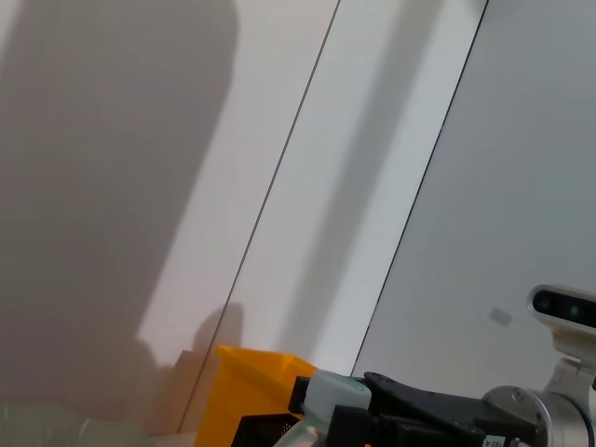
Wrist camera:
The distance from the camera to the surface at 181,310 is 601mm.
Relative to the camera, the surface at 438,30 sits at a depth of 892mm.
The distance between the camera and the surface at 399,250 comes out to 1011mm.
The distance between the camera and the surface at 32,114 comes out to 418mm.
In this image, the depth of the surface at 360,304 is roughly 955mm.
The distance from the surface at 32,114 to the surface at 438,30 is 671mm.
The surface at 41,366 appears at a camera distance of 486mm.
